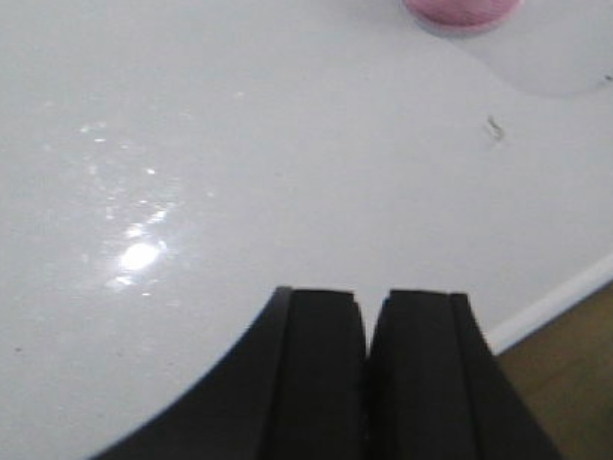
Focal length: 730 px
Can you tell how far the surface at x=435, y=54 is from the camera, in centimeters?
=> 43.5
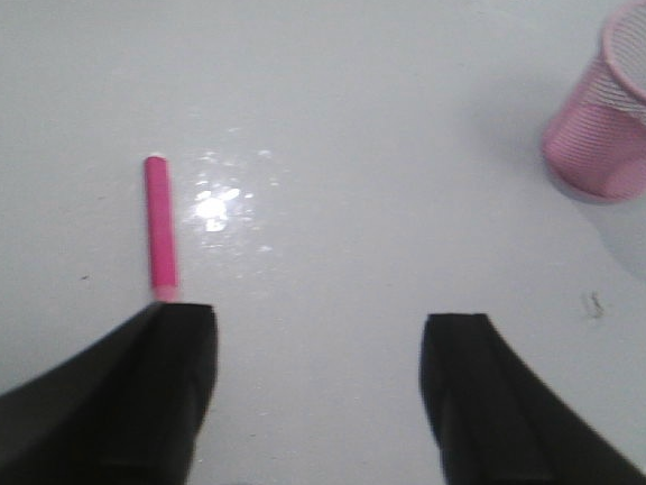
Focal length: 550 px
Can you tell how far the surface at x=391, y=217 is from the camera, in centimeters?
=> 36.3
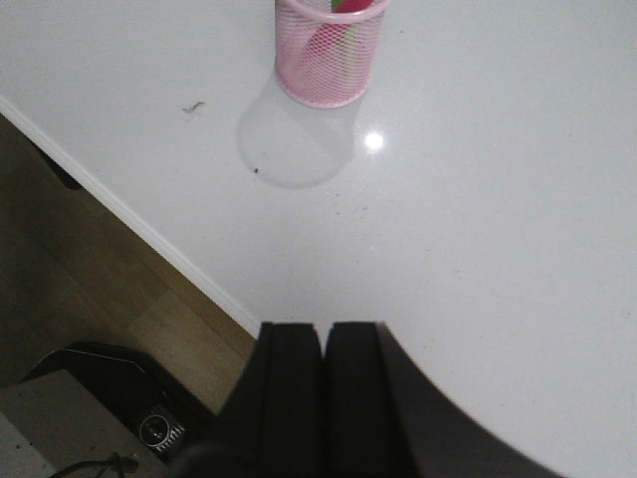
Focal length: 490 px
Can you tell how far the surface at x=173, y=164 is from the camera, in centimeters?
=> 37.5
